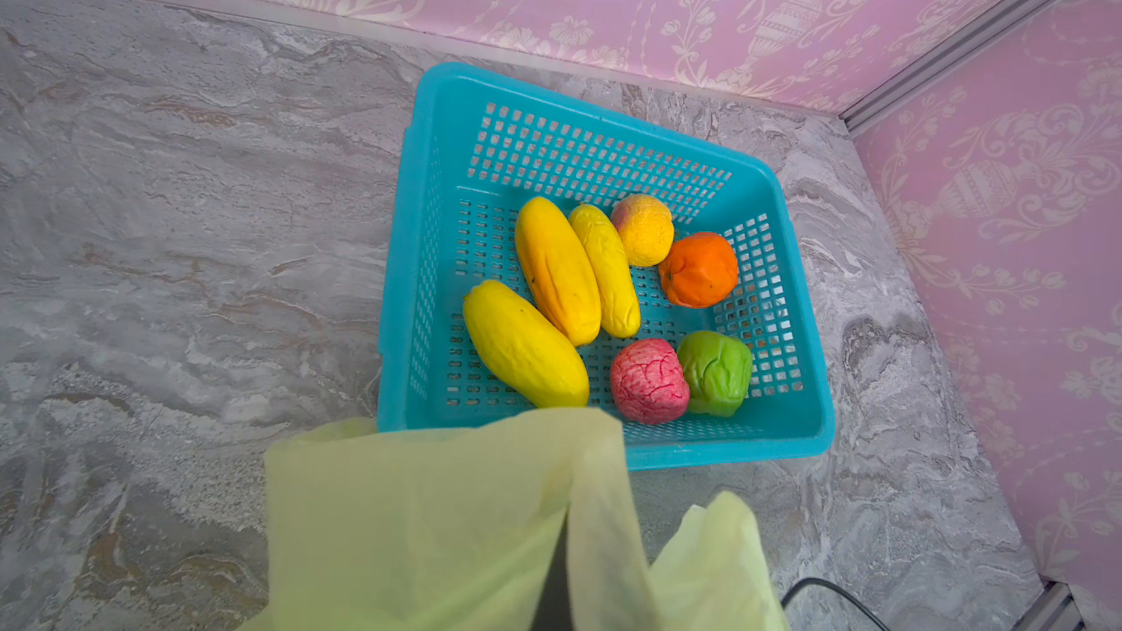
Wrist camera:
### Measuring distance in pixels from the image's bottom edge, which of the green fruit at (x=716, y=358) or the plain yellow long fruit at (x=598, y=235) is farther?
the plain yellow long fruit

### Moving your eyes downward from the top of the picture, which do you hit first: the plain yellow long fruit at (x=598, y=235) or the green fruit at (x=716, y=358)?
the plain yellow long fruit

